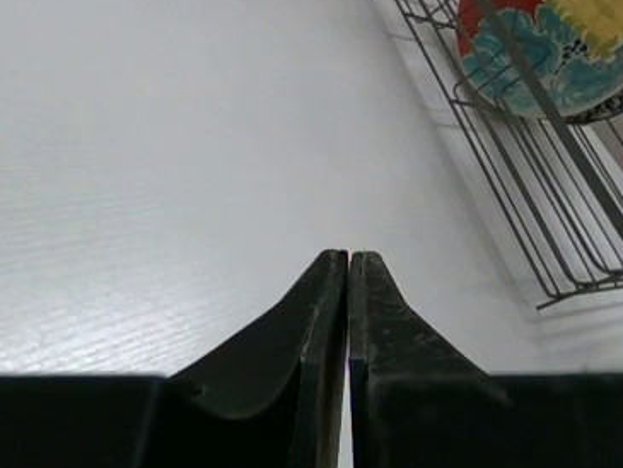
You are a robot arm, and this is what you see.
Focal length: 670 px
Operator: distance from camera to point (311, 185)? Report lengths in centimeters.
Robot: About 45.5 centimeters.
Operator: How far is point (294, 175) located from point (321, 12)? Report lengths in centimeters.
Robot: About 20.0 centimeters.
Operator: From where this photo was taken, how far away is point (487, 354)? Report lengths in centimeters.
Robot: About 45.6 centimeters.
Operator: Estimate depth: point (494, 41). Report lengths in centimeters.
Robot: About 61.6 centimeters.
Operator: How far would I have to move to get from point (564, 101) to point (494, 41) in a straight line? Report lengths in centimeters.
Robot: About 9.4 centimeters.
